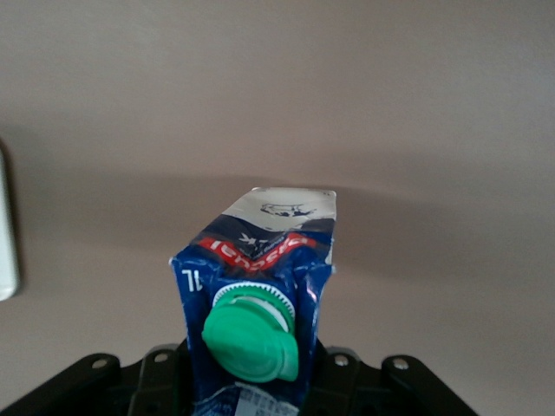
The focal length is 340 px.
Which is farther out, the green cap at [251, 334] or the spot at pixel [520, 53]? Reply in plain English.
The spot at pixel [520, 53], by depth.

